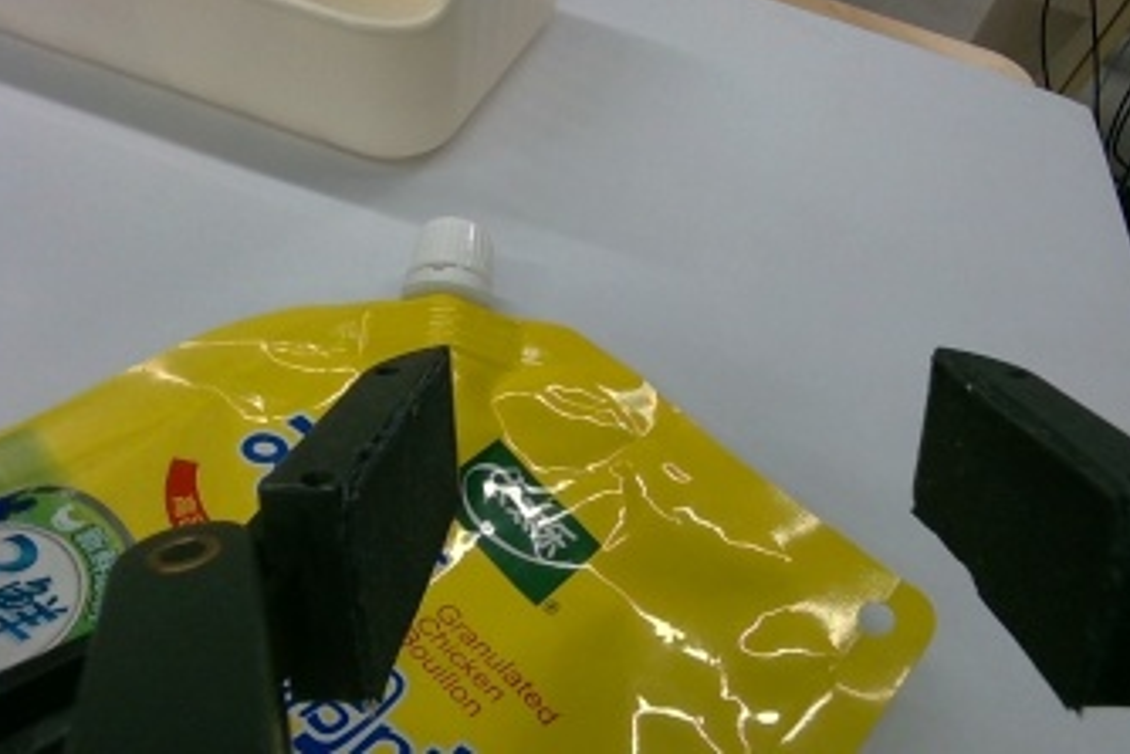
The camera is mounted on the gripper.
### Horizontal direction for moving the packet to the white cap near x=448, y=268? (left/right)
Left

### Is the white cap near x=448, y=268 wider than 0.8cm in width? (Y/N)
Y

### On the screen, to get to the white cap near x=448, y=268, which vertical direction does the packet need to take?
Up

